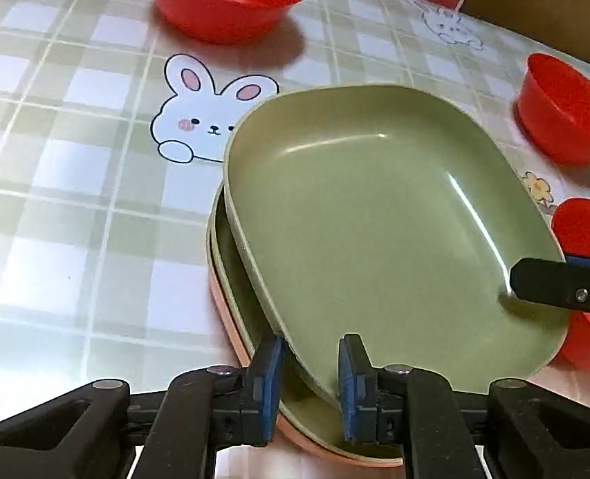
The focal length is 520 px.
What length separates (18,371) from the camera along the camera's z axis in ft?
0.53

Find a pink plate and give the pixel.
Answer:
[229,321]

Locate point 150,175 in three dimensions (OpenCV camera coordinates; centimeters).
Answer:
(-6.8, -2.9, 23.4)

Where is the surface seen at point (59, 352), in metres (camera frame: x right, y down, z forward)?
(-0.087, 0.043, 0.173)

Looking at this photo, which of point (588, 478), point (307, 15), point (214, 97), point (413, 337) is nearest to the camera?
point (588, 478)

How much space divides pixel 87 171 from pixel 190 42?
122 mm

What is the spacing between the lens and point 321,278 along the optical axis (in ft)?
0.63

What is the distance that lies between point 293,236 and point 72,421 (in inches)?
4.99

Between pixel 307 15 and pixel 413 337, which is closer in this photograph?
pixel 413 337

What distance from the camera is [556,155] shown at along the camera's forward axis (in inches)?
13.84

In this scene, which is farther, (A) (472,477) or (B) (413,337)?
(B) (413,337)

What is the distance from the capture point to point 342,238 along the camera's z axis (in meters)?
0.20

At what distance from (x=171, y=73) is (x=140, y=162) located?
2.81 inches

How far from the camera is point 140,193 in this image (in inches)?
8.89

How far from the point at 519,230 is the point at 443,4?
0.39 meters

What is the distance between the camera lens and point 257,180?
20.1 centimetres

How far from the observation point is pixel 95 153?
22.9 centimetres

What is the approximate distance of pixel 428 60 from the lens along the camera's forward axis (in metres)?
0.38
